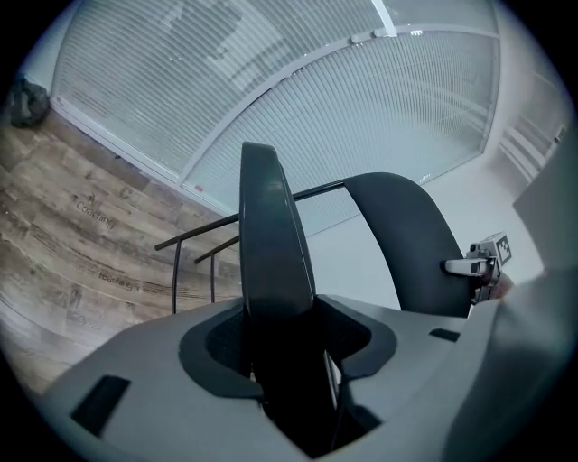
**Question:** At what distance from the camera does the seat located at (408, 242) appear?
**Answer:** It's 228 millimetres away.

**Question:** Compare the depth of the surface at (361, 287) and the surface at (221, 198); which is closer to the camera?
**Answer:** Pretty sure it's the surface at (221, 198).

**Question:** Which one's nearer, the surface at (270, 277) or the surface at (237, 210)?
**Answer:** The closer one is the surface at (270, 277).

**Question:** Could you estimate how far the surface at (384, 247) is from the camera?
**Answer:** The camera is 252 millimetres from the surface at (384, 247).

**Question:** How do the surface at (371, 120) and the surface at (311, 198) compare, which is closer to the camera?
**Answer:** The surface at (371, 120), it seems.

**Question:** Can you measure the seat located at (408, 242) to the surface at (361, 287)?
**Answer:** The distance is about 984 millimetres.

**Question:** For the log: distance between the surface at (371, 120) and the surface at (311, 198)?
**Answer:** Roughly 583 millimetres.

